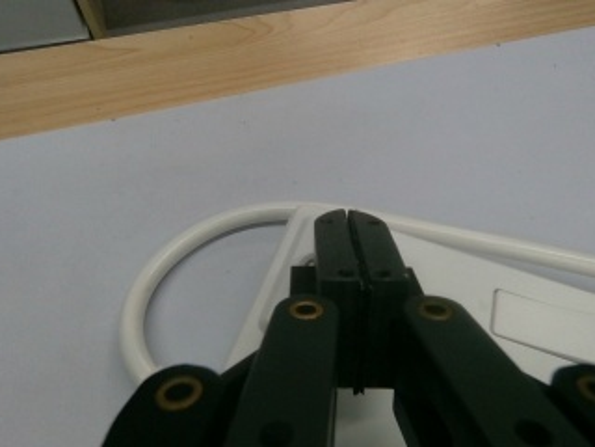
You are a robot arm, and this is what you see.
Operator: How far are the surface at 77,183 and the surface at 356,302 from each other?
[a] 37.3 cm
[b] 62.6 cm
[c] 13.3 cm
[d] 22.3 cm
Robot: c
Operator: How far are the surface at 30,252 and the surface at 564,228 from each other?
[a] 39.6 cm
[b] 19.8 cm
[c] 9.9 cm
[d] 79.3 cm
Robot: b
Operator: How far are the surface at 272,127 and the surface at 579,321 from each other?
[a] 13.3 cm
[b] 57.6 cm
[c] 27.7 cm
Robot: a
